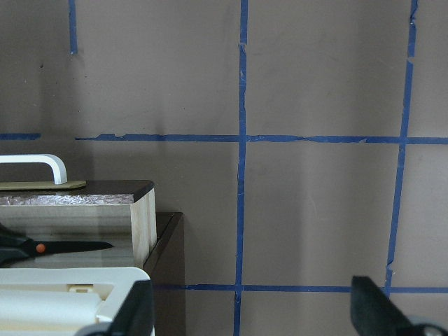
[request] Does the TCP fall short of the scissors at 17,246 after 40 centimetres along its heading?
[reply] no
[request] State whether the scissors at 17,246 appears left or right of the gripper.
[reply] left
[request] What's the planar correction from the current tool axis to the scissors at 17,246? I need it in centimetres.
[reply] left 23.5 centimetres and down 4.7 centimetres
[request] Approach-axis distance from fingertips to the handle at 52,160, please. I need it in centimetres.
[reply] about 21.5 centimetres
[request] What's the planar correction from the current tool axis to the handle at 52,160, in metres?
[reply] left 0.210 metres and up 0.043 metres
